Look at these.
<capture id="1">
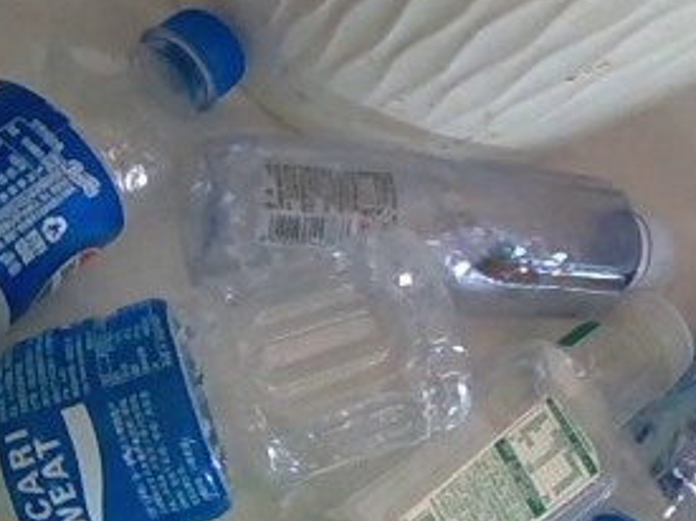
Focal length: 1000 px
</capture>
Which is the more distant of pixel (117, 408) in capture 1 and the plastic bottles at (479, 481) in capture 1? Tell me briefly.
The plastic bottles at (479, 481) in capture 1 is further.

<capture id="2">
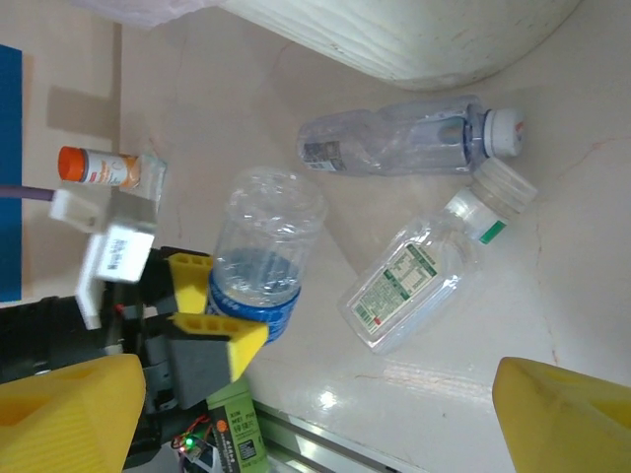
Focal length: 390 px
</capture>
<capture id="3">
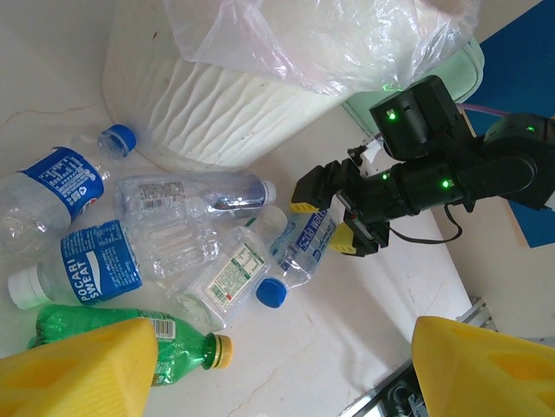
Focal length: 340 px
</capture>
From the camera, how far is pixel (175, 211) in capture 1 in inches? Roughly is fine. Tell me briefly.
Its depth is about 12 inches.

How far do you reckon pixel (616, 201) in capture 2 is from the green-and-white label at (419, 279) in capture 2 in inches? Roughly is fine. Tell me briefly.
That's roughly 5 inches.

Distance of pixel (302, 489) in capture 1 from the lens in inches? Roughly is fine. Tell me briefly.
Around 11 inches.

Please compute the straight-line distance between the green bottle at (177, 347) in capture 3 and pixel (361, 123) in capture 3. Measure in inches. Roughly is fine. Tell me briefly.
The distance is about 22 inches.

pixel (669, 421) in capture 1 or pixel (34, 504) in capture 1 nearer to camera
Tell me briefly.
Pixel (34, 504) in capture 1 is in front.

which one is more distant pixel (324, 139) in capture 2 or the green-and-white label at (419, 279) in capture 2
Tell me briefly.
Pixel (324, 139) in capture 2 is the farther one.

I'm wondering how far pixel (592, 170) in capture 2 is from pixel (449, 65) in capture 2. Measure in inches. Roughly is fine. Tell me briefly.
I'd say 5 inches.

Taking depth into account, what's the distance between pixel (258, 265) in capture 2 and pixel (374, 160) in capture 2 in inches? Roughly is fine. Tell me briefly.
Estimated: 5 inches.

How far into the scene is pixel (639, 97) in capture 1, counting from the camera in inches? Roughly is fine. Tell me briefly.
I'd say 12 inches.

